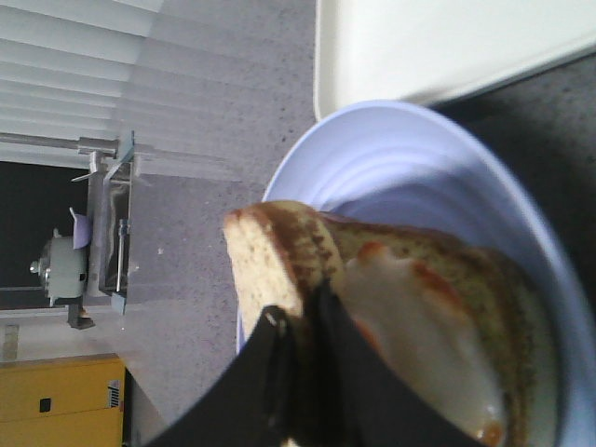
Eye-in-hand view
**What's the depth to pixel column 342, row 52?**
0.25 m

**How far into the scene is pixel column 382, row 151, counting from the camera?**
0.20 m

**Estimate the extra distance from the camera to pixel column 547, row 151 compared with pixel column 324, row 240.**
0.03 m

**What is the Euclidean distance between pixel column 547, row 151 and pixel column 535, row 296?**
0.05 m

